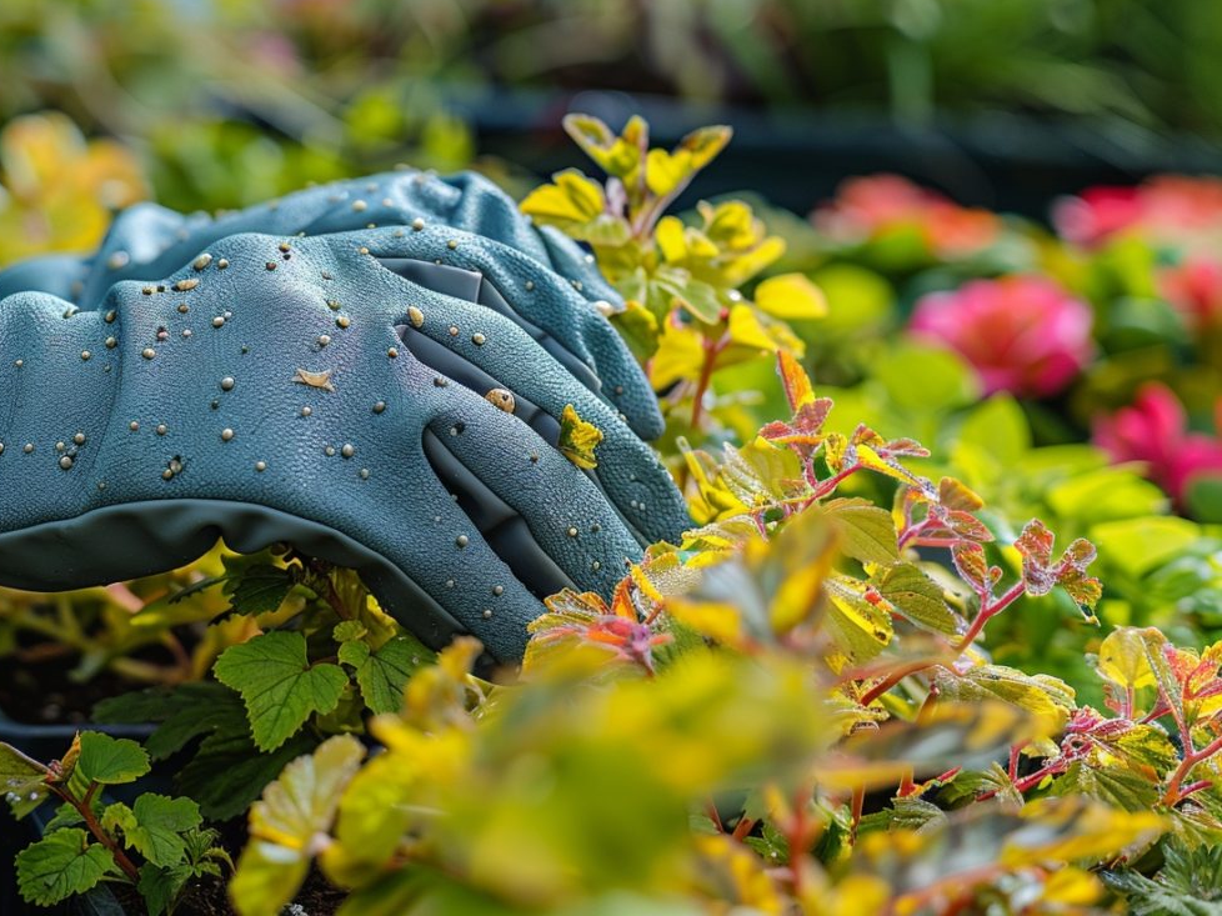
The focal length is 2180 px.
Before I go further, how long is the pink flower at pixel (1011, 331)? End to end, the pink flower at pixel (1011, 331) spans about 6.8 cm.
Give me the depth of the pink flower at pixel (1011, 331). The camera's distance to the pink flower at pixel (1011, 331) comes out to 81.7 cm.
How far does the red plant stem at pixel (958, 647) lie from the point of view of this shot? Looking through the camera, the red plant stem at pixel (958, 647) is about 47.9 cm away.
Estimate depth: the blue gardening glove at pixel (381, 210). The z-distance from the camera to the blue gardening glove at pixel (381, 210) is 54.9 cm.
